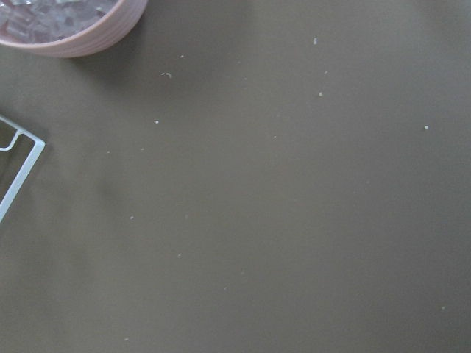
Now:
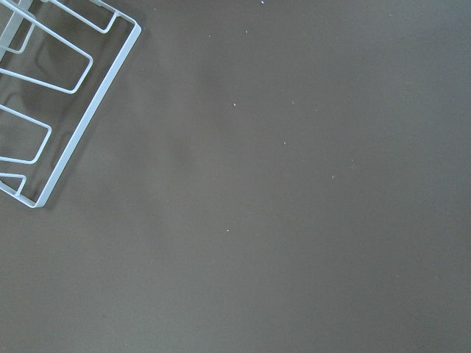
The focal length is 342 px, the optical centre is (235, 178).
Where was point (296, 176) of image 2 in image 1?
[187, 287]
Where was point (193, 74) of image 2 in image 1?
[92, 187]
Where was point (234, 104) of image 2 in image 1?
[130, 217]
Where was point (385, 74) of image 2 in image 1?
[269, 191]
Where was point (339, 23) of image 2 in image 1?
[228, 142]
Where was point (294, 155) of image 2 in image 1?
[185, 267]
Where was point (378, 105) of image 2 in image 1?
[263, 220]
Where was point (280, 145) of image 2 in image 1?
[172, 257]
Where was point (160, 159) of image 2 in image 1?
[60, 268]
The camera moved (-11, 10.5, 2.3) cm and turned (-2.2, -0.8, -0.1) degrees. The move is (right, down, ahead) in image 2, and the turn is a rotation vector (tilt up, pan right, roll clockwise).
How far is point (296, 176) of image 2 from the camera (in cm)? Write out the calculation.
Same point in image 1: (187, 287)
Lens distortion: small
Corrected for the turn = (187, 287) rotated by (2.2, 0.8, 0.1) degrees = (192, 272)
Disparity in x = 192 - 296 = -104 px
Pixels from centre = 192 - 235 = -43 px
Depth = (focal length * move right - pixels from centre * move ahead) / disparity = (342 * (-11) - (-43) * 2.3) / (-104) = (-3762 - (-98.9)) / (-104) = -3663.1 / (-104) = 35.2 cm
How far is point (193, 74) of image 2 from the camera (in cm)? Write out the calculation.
Same point in image 1: (92, 187)
Lens distortion: small
Corrected for the turn = (92, 187) rotated by (2.2, 0.8, 0.1) degrees = (98, 174)
Disparity in y = 174 - 74 = 100 px
Pixels from centre = 174 - 178 = -4 px
Depth = (focal length * move down - pixels from centre * move ahead) / disparity = (342 * 10.5 - (-4) * 2.3) / 100 = (3591 - (-9.2)) / 100 = 3600.2 / 100 = 36.0 cm
